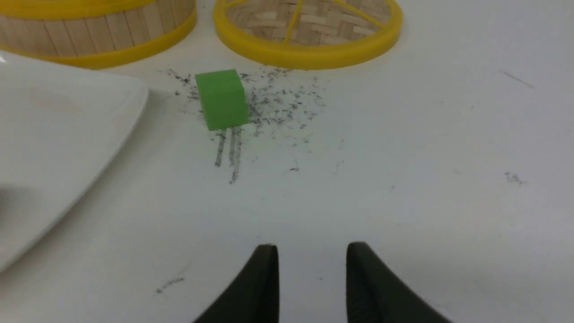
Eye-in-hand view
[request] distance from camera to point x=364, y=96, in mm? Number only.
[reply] 378
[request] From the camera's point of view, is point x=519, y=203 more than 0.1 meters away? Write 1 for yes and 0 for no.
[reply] 1
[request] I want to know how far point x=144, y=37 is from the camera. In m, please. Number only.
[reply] 0.416
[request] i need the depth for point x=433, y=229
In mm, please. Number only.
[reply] 266
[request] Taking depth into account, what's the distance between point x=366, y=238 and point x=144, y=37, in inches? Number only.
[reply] 12.2
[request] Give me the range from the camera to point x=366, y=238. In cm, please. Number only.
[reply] 26.1
